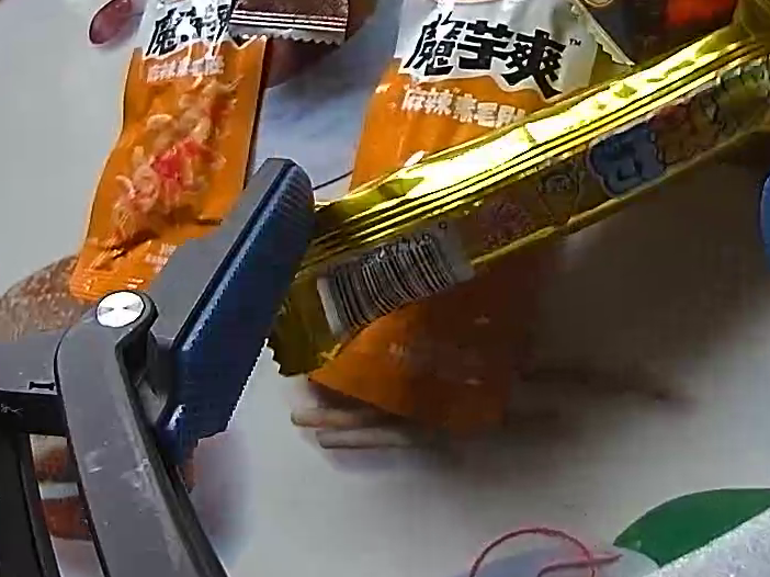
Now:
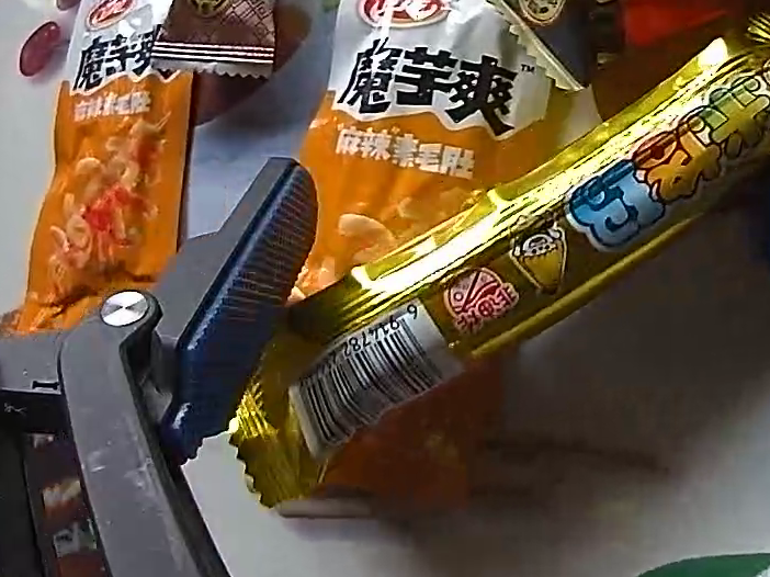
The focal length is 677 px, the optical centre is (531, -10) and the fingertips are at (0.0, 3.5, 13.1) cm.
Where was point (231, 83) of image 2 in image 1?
[304, 49]
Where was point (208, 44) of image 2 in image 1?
[285, 13]
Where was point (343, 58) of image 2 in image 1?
[409, 30]
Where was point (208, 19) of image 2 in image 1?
out of view
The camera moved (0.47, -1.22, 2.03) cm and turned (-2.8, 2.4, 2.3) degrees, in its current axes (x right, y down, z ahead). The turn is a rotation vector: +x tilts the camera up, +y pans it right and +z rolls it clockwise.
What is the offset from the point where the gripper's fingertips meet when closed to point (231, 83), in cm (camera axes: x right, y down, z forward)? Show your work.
Match in image 1: (304, 49)
Lens distortion: too large to triangulate
Depth by eye ≈ 15.5 cm
Right of the camera ≈ -7.4 cm
Down from the camera ≈ 2.3 cm
Offset = (right, down, depth) − fingertips = (-7.4, 2.3, 15.5) − (0.0, 3.5, 13.1) = (-7.4, -1.2, 2.4) cm
If I closed now, would that point be between the fingertips? no
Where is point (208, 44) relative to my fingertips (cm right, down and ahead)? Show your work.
Match in image 1: (285, 13)
Lens distortion: significant, but it mostly cancels in the depth
Corrected for the turn = (285, 13) rotated by (2.8, -2.4, -2.3) degrees = (253, -9)
Disparity in y = -9 − 44 = -53 px
Pixels from centre = -9 − (-10) = 1 px
Depth = (focal length × move down − pixels from centre × move ahead) ÷ disparity = (677 × (-1.22) − 1 × 2.03) ÷ (-53) = (-825.94 − 2.03) ÷ (-53) = -827.97 ÷ (-53) = 15.6 cm
Right of the camera ≈ -8.1 cm
Down from the camera ≈ 1.3 cm
Offset = (right, down, depth) − fingertips = (-8.1, 1.3, 15.6) − (0.0, 3.5, 13.1) = (-8.1, -2.2, 2.5) cm
If I closed now, would that point be between the fingertips? no
